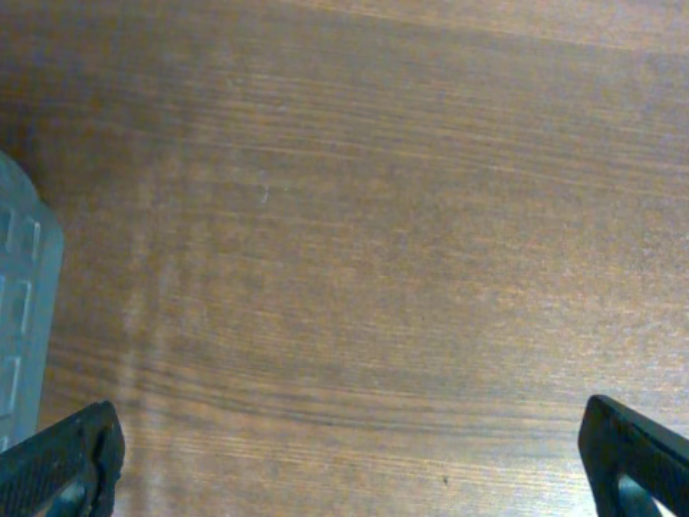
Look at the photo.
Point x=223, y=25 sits 0.321 m from the camera.
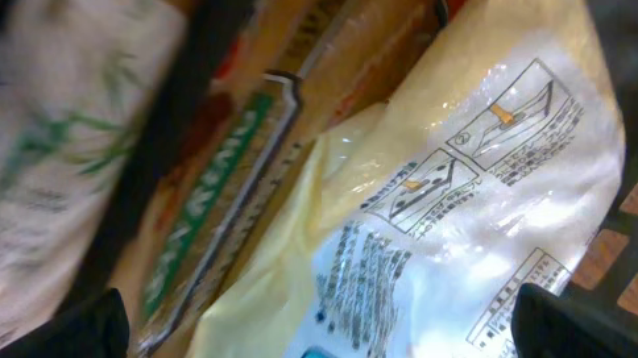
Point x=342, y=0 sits 0.127 m from the camera.
